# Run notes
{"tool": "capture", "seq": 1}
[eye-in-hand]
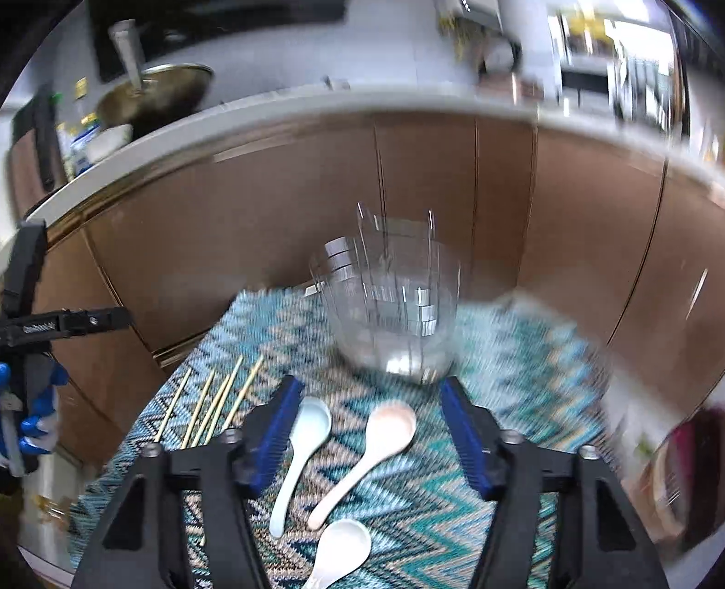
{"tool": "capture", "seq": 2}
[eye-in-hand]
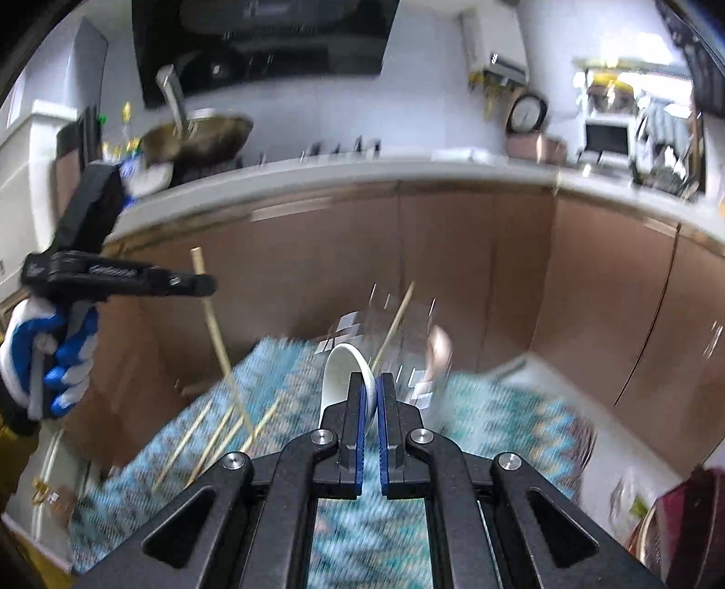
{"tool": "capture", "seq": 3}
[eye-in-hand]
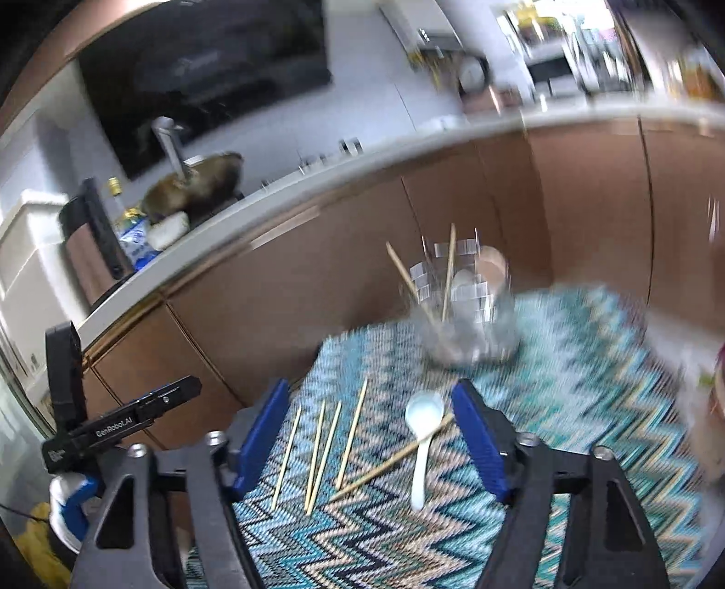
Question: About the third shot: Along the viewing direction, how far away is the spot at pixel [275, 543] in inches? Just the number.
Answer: 9.2

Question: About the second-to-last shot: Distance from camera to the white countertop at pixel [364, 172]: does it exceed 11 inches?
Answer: yes

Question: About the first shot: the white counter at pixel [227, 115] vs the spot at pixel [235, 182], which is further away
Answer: spot at pixel [235, 182]

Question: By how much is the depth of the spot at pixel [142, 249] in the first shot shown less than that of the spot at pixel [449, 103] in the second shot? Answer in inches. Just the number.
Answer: 26.8

